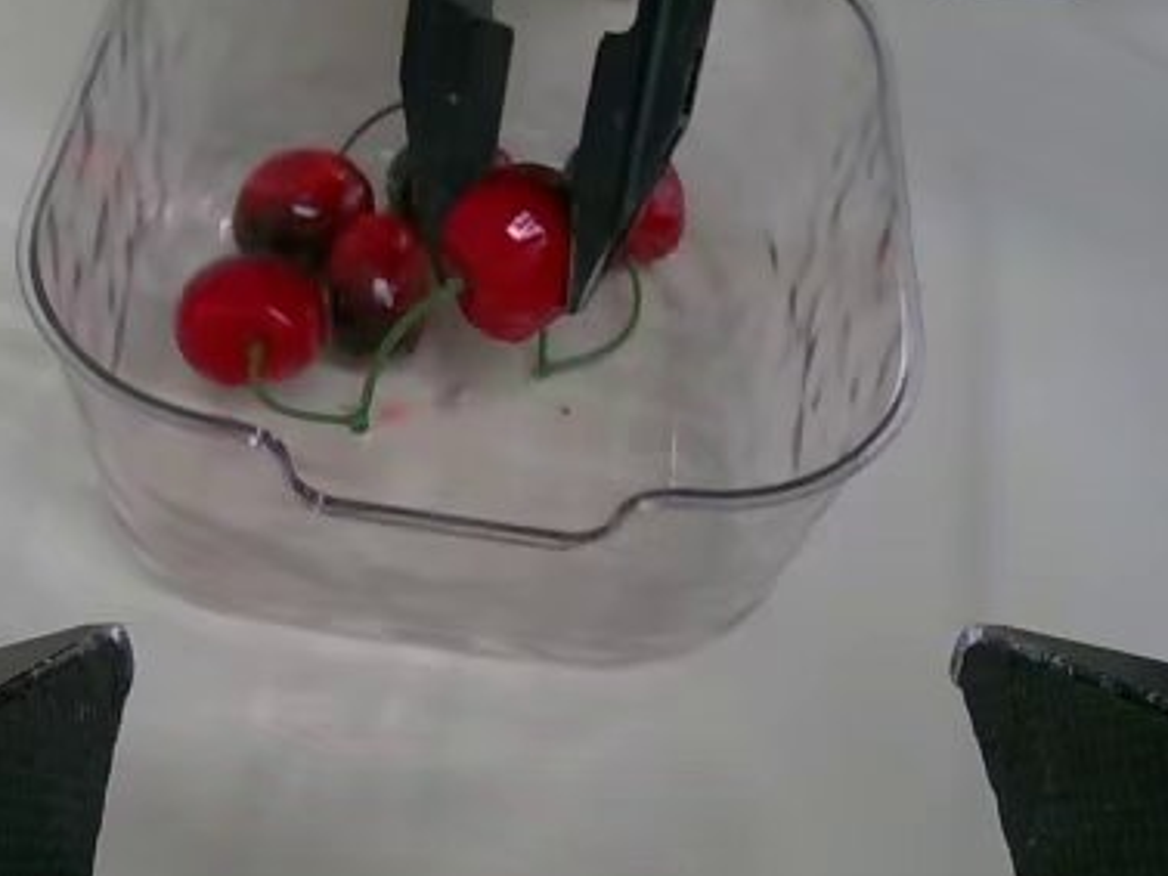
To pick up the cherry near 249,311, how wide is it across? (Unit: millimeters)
I'd estimate 30 millimeters.
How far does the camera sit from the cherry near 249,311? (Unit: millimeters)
Close to 252 millimeters.
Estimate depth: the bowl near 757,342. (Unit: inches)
The depth is 11.8 inches.
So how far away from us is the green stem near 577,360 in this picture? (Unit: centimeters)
Its depth is about 29.1 centimeters.
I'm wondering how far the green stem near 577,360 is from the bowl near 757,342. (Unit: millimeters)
Roughly 46 millimeters.
